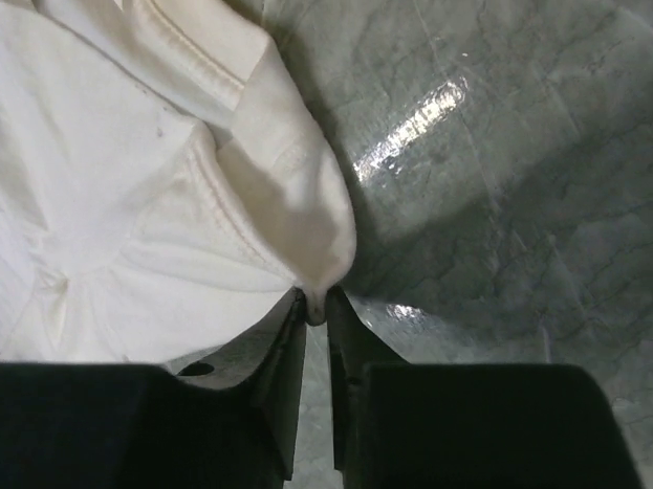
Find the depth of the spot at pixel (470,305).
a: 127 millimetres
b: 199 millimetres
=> a: 127 millimetres
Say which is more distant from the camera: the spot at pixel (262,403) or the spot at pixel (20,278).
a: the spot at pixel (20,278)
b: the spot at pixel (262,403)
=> a: the spot at pixel (20,278)
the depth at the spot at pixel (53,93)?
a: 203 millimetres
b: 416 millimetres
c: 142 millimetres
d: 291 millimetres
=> a: 203 millimetres
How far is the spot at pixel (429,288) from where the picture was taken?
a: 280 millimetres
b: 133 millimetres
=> b: 133 millimetres
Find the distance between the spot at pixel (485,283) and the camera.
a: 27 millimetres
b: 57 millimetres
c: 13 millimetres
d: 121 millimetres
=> d: 121 millimetres
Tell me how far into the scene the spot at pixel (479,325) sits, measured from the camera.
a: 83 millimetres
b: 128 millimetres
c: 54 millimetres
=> b: 128 millimetres
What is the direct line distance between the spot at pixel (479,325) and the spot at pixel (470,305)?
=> 7 millimetres
